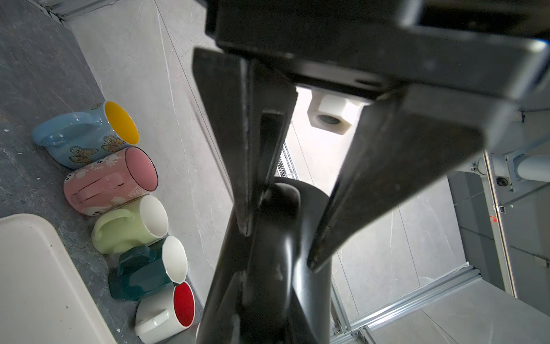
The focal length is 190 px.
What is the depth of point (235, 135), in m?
0.07
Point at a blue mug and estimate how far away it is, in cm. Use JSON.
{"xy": [151, 268], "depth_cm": 33.1}
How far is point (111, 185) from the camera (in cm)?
31.9
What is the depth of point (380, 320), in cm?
69.9
